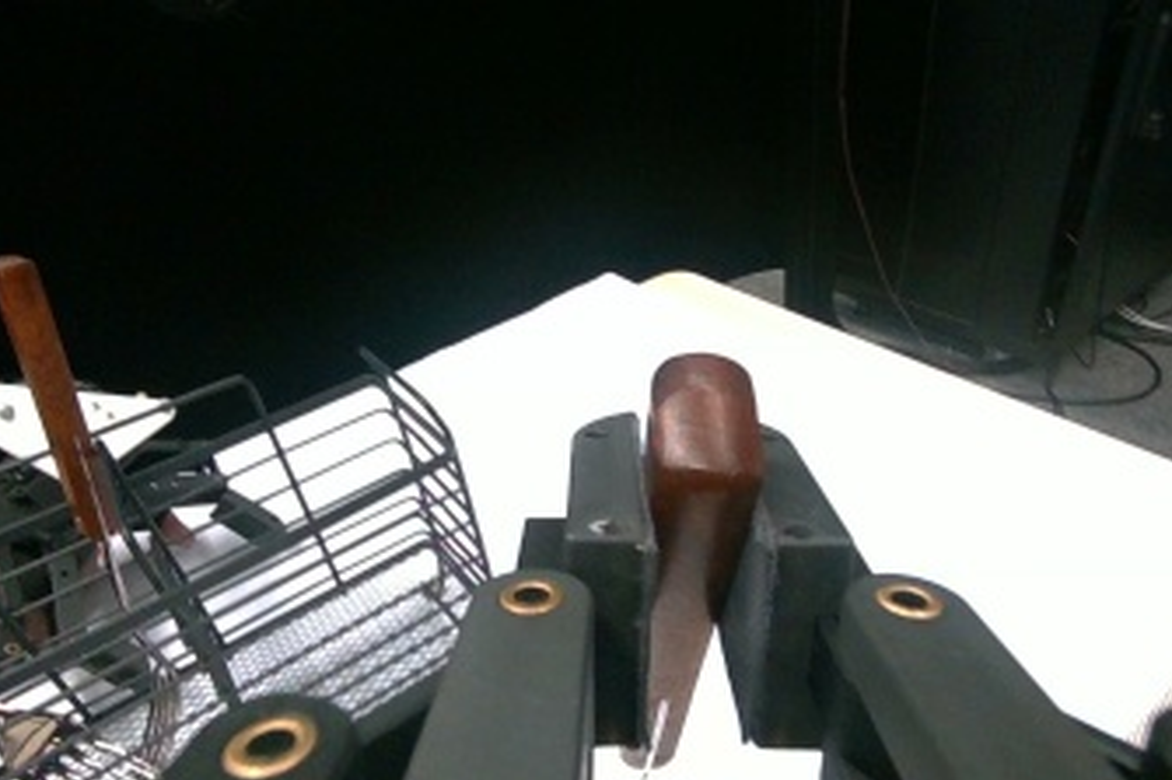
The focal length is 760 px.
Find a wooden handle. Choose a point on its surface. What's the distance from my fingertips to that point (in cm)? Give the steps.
Where the fingertips would meet: pixel (657, 463), depth: about 11.2 cm
Wooden handle: pixel (12, 271), depth: about 23.0 cm
Forward = object depth - fingertip depth = 23.0 - 11.2 = 11.8 cm
Right of the fingertips: about -18.7 cm
Down from the fingertips: about -5.2 cm
Total distance = sqrt(forward^2 + right^2 + down^2) = sqrt(11.8^2 + (-18.7)^2 + (-5.2)^2) = 22.7 cm
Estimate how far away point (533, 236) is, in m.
1.307
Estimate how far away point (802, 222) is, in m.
1.583
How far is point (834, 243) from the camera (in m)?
1.629
